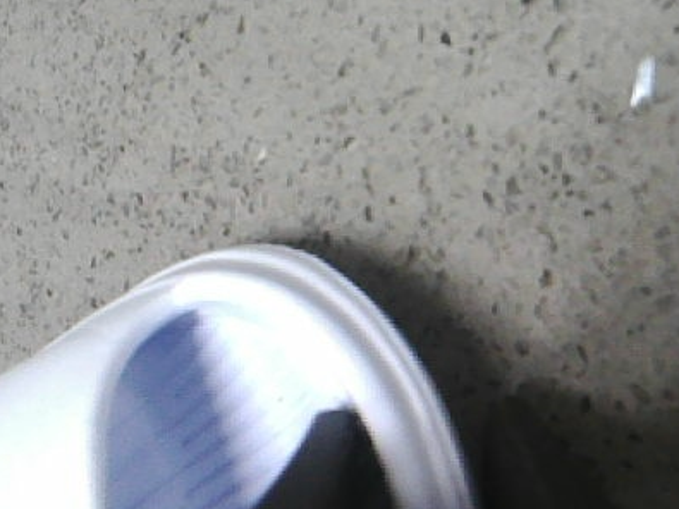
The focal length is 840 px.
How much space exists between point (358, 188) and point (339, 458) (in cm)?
6.5

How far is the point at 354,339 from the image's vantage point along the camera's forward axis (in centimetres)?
12.2

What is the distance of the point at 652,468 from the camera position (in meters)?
0.11

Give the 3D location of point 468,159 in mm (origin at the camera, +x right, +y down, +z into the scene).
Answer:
(21, -16, 138)

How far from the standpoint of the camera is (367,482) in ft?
0.40

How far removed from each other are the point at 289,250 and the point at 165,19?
7.9 centimetres

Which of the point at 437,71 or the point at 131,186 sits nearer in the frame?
the point at 437,71

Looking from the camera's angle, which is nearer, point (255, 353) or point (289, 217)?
point (255, 353)

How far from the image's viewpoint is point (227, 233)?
174mm

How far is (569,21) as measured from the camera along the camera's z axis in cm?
12.9

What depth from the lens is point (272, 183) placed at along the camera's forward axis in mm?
167

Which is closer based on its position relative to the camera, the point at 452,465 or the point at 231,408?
the point at 452,465

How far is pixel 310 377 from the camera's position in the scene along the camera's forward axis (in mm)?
132

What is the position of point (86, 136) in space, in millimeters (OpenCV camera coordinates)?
(-60, -28, 209)

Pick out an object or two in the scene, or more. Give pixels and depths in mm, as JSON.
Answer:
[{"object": "small white scrap", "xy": [643, 83], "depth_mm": 120}]

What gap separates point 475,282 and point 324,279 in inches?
0.97

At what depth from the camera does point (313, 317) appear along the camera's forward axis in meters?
0.13
